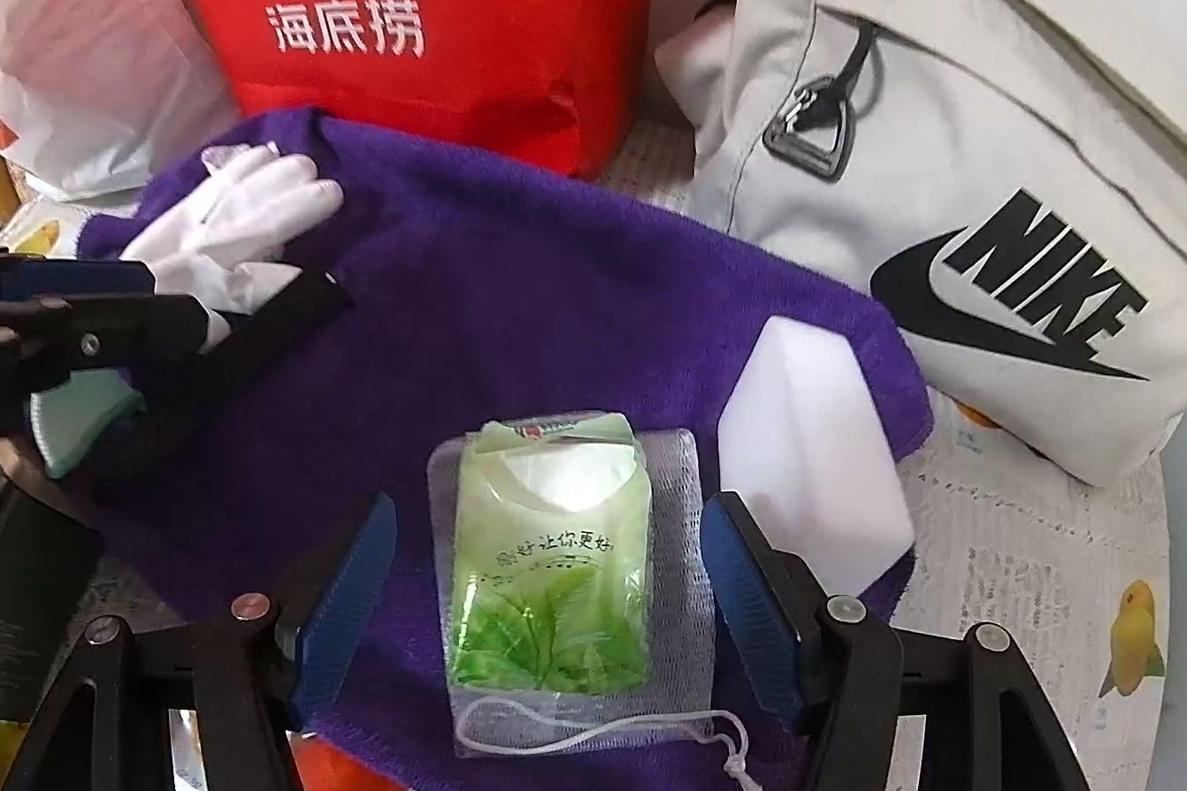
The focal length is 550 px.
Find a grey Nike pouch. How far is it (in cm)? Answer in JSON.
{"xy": [907, 110], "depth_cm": 14.6}
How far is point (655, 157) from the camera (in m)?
0.286
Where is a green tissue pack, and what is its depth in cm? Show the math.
Position in the image: (554, 505)
Opposite edges: (454, 551), (649, 555)
Apparent size = √((649 − 454)² + (555 − 551)²) = 195 px
Physical size ≈ 5.3 cm
Depth = focal length × physical size ÷ apparent size = 550 × 5.3 ÷ 195 = 14.9 cm
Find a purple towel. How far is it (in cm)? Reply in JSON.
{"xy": [509, 289], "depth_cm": 22.5}
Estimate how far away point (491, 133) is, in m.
0.227
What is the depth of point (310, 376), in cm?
20.3
